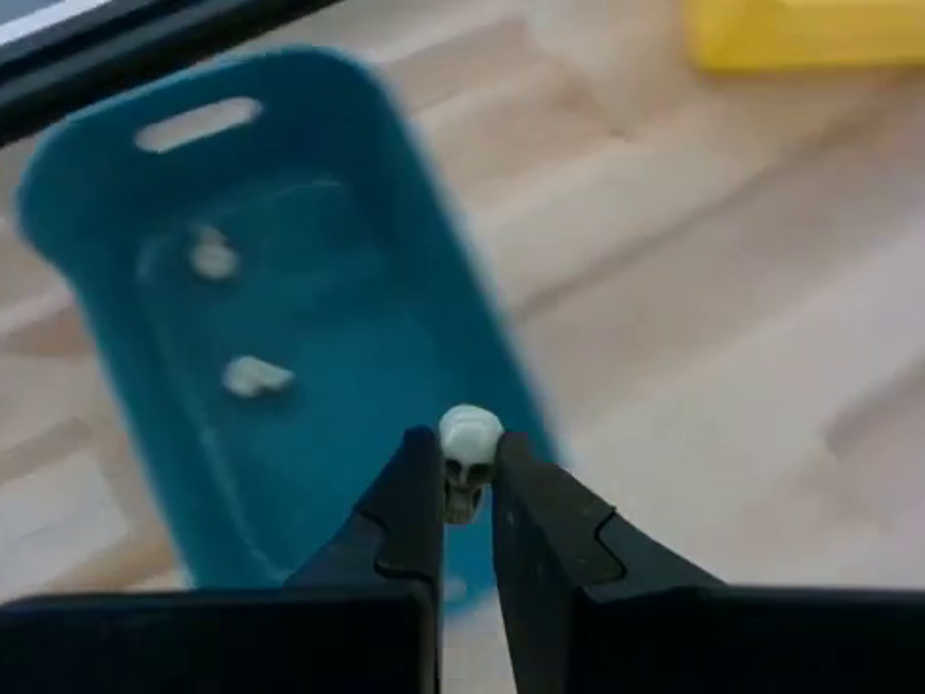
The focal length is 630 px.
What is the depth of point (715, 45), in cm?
22.7
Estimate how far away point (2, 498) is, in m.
0.20
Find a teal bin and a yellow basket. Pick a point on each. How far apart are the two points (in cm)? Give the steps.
Teal bin: pixel (351, 299), depth ~ 21.6 cm
Yellow basket: pixel (748, 35), depth ~ 21.5 cm
Gap across the image ~ 16.6 cm
Depth gap = 21.6 - 21.5 = 0.1 cm
Straight-line distance = sqrt(gap across the image**2 + depth gap**2) = sqrt(16.6**2 + 0.1**2) = 16.6 cm
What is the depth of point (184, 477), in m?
0.19
